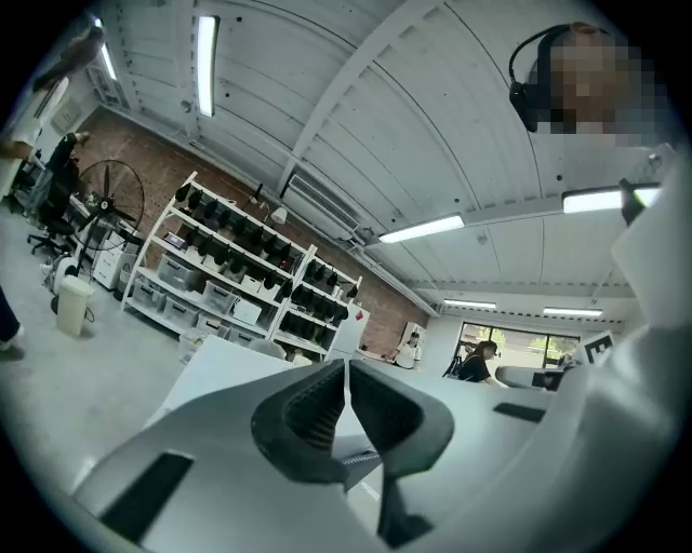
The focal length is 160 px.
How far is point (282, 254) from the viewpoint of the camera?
2366mm

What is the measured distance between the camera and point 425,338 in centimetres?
536.5

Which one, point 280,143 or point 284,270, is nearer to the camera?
point 280,143

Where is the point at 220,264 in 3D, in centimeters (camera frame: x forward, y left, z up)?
(189.8, 171.7, 18.5)

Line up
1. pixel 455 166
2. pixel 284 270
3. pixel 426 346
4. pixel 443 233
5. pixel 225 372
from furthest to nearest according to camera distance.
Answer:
pixel 426 346 > pixel 284 270 > pixel 443 233 > pixel 455 166 > pixel 225 372

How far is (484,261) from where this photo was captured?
2.523m

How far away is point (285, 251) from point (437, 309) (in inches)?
216.64

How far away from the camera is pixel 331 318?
305.9 centimetres

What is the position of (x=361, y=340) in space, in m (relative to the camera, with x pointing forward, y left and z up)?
(4.150, -0.412, -1.680)

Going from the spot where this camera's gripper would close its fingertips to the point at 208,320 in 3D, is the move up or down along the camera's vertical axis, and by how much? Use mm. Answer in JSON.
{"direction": "down", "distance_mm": 536}

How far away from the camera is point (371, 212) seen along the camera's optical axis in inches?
111.38

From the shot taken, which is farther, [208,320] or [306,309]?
[306,309]

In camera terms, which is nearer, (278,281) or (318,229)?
(278,281)

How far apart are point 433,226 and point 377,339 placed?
3.534m

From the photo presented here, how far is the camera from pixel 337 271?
9.552ft

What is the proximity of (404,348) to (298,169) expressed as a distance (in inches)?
168.57

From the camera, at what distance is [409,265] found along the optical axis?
4.013m

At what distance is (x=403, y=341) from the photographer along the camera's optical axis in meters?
4.829

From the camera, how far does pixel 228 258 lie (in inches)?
78.26

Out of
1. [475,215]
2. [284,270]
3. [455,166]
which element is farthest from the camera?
[284,270]

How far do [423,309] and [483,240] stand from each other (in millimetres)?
3969

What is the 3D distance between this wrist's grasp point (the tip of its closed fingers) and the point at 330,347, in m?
3.001

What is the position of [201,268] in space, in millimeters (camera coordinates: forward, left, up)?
(1795, 1966, 126)

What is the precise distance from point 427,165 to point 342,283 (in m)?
2.618

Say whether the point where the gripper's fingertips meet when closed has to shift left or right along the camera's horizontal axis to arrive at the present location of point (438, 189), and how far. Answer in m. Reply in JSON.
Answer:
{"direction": "right", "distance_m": 1.195}

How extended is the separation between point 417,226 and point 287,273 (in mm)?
2004

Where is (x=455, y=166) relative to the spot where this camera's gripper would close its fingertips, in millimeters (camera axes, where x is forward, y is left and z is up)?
(1307, -1220, 1299)
